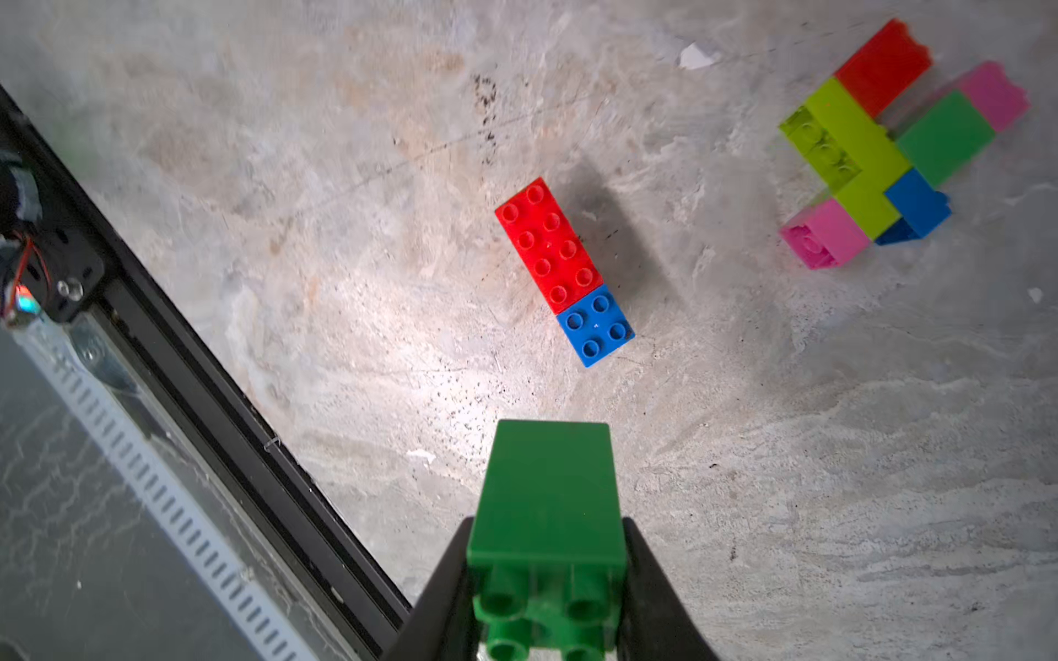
Q: Measured side to side, is the small blue brick seen at [595, 326] larger than 19 millimetres? Return a boolean.
A: True
Q: What's the camera depth reading for the red brick seen at [546, 247]?
A: 205 millimetres, roughly.
